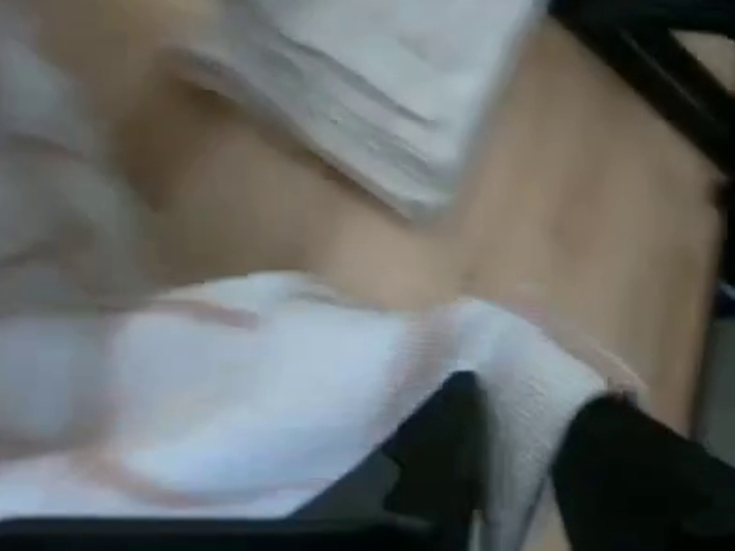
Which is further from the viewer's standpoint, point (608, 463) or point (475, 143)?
point (475, 143)

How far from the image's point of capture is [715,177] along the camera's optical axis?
0.550 meters

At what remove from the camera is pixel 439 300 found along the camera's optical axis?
0.388 m

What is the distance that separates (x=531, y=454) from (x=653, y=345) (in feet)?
1.414

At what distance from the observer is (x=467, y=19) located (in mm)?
427

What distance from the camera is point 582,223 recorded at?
1.503 feet

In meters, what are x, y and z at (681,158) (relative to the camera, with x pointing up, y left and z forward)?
(0.111, -0.294, 0.532)

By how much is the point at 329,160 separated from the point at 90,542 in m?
0.345

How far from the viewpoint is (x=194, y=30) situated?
1.170ft

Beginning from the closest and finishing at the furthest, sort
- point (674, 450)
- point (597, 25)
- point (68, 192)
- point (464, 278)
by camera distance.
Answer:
1. point (674, 450)
2. point (68, 192)
3. point (464, 278)
4. point (597, 25)

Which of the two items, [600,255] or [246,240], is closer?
[246,240]

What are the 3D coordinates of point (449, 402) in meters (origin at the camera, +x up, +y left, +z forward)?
(-0.018, -0.012, 0.084)

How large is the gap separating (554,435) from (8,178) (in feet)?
0.970

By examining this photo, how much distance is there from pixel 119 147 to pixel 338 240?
0.122 m

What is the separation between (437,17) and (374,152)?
0.378 feet

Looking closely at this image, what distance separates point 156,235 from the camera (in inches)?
12.82

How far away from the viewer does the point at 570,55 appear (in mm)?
495

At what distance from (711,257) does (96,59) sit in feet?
1.643

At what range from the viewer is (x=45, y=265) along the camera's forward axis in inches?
11.91

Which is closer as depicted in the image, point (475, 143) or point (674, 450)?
point (674, 450)

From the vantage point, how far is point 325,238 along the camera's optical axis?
1.194 ft

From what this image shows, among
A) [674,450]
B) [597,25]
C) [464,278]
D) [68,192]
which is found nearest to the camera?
[674,450]

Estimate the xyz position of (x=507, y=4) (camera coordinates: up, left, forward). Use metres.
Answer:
(0.202, -0.104, 0.443)
